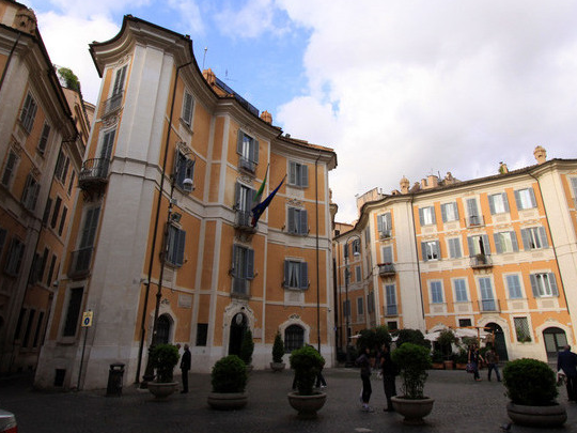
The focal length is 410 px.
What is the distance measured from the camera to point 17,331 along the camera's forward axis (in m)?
23.1

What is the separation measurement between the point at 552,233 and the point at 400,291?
12.5 meters

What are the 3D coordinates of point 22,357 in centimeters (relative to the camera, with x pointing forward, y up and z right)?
(2447, -811, -1535)

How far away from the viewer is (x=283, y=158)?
2894cm

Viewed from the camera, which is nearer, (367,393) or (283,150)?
(367,393)

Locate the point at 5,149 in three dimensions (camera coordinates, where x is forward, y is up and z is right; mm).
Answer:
(18730, 3095, -12815)

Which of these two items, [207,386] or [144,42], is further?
[144,42]

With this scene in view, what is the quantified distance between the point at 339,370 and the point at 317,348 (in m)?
2.33

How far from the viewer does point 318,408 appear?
9879 mm

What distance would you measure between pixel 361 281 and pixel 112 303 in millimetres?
30139

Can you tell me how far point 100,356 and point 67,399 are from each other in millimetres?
2439

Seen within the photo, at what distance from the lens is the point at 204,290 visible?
21800mm

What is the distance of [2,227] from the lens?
64.7 feet

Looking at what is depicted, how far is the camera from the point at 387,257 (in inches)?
1447

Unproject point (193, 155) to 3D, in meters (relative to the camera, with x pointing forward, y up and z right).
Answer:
(22.66, 3.43, -5.24)

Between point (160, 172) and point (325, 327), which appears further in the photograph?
point (325, 327)

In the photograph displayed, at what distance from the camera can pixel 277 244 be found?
2655 centimetres

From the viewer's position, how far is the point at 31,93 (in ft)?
68.6

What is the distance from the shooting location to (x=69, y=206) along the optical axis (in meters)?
31.8

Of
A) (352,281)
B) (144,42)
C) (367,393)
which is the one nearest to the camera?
(367,393)

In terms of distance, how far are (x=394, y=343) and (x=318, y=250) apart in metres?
9.70

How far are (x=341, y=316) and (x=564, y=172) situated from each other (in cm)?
2626

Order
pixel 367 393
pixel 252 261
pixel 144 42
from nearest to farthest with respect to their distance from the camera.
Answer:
pixel 367 393, pixel 144 42, pixel 252 261
